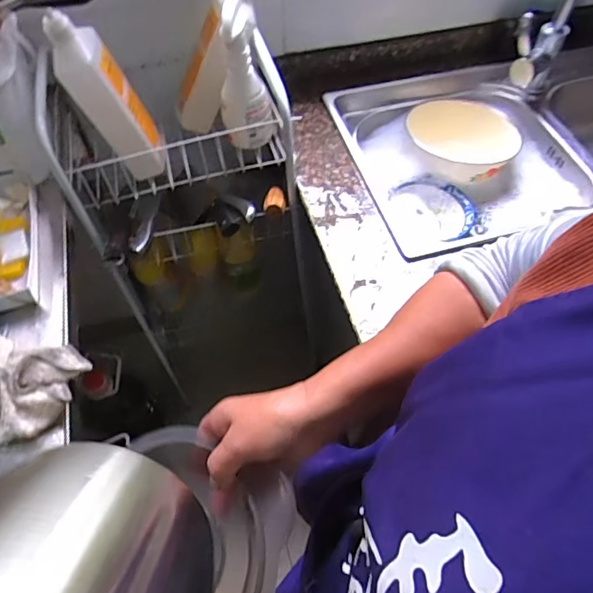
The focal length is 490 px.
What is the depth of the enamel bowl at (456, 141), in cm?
92.0
